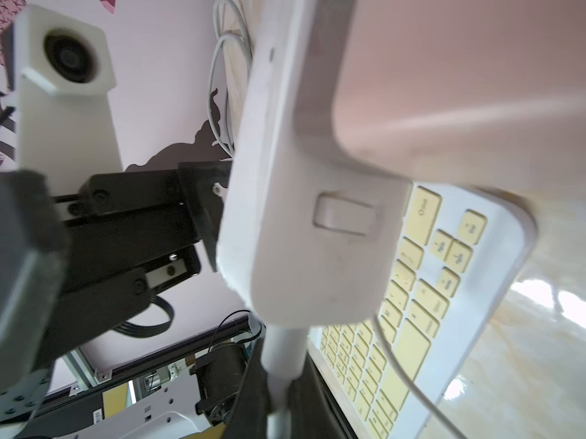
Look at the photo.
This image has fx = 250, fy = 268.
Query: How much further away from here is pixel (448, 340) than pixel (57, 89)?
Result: About 0.046 m
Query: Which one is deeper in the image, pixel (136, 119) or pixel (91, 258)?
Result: Pixel (136, 119)
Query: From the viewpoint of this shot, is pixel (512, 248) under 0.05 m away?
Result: No
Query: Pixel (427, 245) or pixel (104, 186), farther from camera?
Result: Pixel (427, 245)
